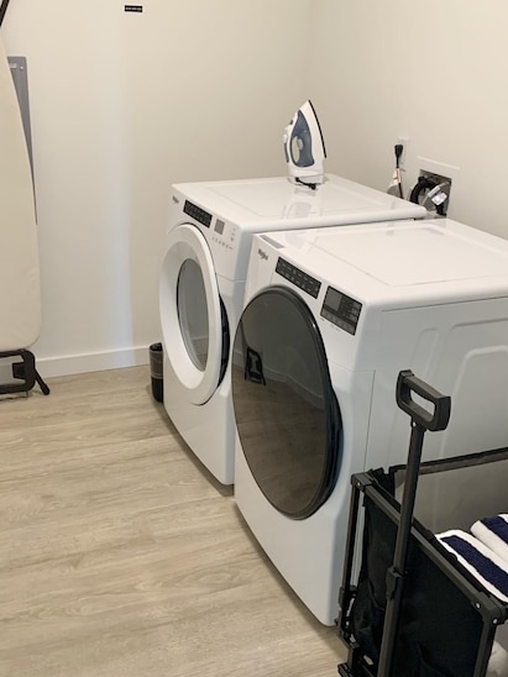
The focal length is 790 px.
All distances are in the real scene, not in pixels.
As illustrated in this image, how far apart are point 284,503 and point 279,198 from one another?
39.9 inches

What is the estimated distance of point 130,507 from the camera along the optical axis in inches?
95.7

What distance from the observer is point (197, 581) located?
2.13 metres

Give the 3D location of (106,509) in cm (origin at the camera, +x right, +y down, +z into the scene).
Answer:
(-46, 53, 241)

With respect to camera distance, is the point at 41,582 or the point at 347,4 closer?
the point at 41,582

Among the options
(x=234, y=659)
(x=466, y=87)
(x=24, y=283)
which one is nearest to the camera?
(x=234, y=659)

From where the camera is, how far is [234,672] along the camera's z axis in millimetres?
1842

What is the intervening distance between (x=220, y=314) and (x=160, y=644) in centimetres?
91

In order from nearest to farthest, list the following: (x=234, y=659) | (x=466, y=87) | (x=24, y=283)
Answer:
(x=234, y=659) < (x=466, y=87) < (x=24, y=283)

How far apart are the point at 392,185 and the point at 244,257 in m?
0.80

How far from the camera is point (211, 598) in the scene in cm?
207

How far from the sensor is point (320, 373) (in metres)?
1.75

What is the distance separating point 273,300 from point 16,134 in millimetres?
1381

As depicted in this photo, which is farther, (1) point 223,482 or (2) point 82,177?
(2) point 82,177

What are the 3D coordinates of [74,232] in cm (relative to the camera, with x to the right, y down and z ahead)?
(-72, -42, 312)

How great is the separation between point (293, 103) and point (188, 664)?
233 centimetres

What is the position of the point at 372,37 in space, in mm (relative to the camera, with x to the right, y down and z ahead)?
(423, -1075, 2854)

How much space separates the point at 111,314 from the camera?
3.31 m

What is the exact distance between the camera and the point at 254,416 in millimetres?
2106

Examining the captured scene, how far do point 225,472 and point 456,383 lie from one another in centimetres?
93

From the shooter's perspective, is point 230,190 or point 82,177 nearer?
point 230,190

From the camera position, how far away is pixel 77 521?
7.71 feet

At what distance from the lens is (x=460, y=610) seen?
1360mm
